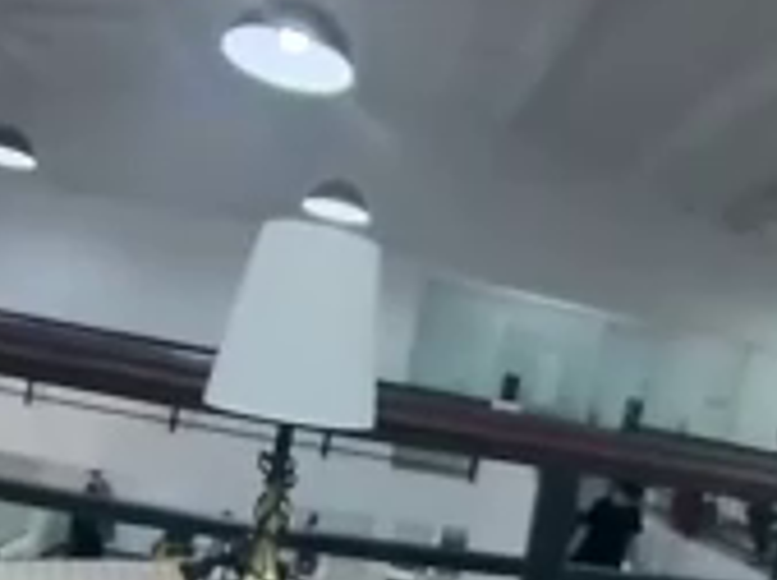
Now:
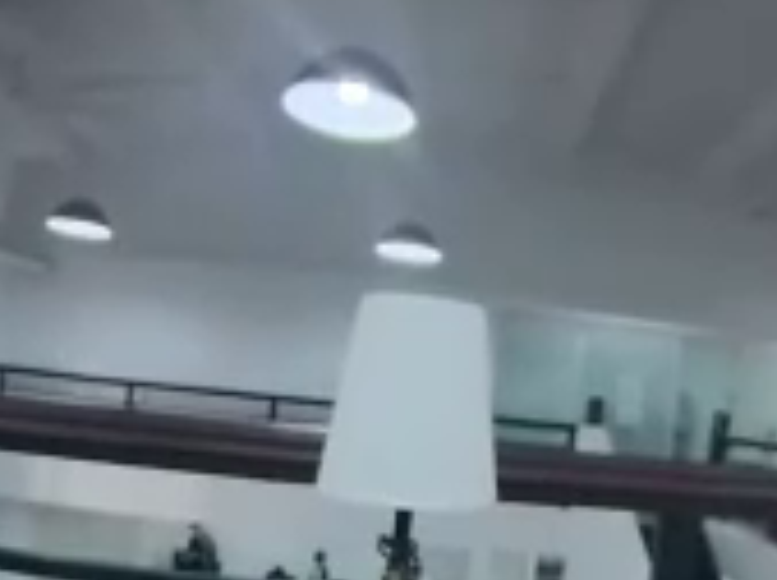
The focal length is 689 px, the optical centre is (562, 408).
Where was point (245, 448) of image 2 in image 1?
[143, 371]
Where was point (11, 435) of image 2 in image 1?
out of view
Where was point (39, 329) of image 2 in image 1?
out of view
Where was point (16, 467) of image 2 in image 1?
out of view
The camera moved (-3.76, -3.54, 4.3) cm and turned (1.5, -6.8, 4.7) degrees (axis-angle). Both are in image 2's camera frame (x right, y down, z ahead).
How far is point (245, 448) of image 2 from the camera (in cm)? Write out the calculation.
Match in image 1: (143, 371)
Lens distortion: too large to triangulate
Depth by eye ≈ 86.3 cm
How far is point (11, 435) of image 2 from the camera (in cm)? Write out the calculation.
Match in image 1: out of view, so can't triangulate
Depth by eye ≈ 80.9 cm
